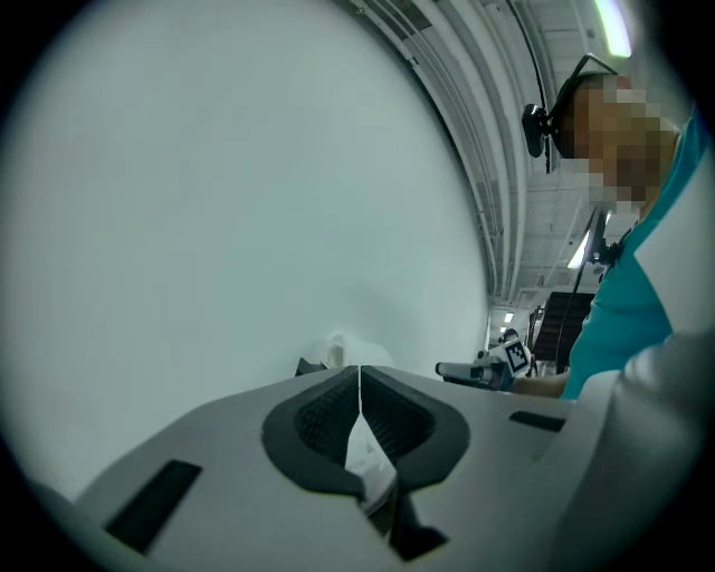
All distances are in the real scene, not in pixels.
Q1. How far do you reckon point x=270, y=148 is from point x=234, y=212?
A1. ~12.2 cm

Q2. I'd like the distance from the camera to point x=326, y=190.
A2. ~27.8 cm

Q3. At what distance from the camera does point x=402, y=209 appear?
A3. ~46.6 cm

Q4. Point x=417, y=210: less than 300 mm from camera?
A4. no

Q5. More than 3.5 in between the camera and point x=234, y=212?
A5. yes

